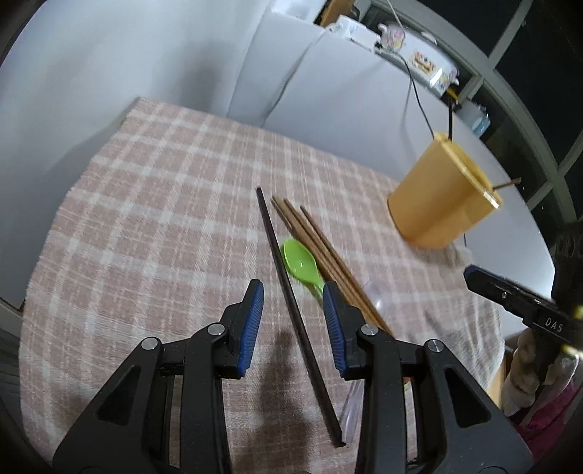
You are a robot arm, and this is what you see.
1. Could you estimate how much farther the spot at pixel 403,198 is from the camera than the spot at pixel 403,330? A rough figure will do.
0.09 m
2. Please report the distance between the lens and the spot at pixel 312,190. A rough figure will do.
0.26 m
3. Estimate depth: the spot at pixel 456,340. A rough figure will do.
0.22 m
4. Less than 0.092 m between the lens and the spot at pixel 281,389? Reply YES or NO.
NO
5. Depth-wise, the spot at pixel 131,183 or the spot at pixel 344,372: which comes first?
the spot at pixel 344,372
